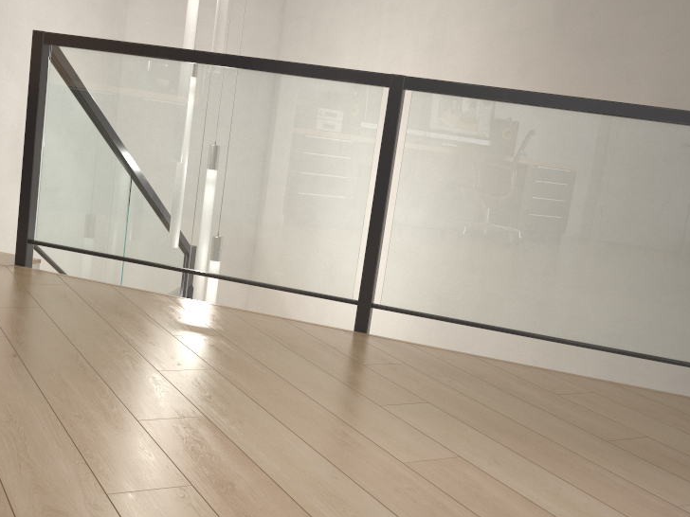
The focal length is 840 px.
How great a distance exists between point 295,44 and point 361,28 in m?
0.94

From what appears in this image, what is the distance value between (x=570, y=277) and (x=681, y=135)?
2.07 ft

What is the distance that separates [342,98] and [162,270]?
87.6 inches

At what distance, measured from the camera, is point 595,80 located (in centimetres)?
391

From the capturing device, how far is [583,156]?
3.06 m

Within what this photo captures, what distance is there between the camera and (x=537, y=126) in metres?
3.08

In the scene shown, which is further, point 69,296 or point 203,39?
point 203,39

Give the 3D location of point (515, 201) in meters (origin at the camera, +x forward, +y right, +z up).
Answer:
(3.13, 0.63, 0.21)

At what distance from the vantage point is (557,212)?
10.2 feet

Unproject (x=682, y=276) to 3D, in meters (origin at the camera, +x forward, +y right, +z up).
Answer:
(3.02, 1.21, -0.06)

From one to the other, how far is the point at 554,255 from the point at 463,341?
5.17ft

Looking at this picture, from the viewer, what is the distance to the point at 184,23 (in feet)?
20.5

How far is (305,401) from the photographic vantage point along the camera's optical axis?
7.80 ft

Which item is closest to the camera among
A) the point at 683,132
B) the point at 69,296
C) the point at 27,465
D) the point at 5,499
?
the point at 5,499

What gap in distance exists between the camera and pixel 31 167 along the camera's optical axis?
357 cm

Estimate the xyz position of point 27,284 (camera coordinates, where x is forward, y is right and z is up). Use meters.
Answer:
(3.32, -1.26, -0.10)

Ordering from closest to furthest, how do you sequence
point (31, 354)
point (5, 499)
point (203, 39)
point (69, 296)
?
point (5, 499) → point (31, 354) → point (69, 296) → point (203, 39)

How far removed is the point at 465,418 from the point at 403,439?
313mm

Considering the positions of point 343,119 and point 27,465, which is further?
point 343,119

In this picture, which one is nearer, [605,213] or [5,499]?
[5,499]

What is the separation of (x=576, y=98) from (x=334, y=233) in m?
1.03

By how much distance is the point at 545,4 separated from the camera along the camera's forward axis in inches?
165

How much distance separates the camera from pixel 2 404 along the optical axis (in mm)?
2032
